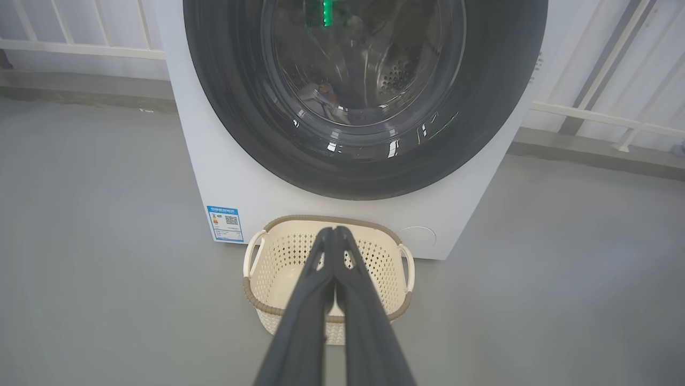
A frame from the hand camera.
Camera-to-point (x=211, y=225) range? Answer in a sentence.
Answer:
It's 56.1 cm away.
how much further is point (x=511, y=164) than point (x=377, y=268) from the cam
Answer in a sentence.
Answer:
It's 62.0 cm farther away.
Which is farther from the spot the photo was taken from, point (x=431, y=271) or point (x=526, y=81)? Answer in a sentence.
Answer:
Point (x=431, y=271) sits farther back.
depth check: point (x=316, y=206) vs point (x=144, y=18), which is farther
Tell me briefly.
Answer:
Farther: point (x=144, y=18)
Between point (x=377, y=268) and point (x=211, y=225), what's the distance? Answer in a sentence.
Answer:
That's roughly 36.5 cm.
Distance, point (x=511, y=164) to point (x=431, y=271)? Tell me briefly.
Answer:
Around 83.9 cm.
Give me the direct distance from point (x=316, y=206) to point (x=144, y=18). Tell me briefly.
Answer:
Straight line: 97.6 cm.
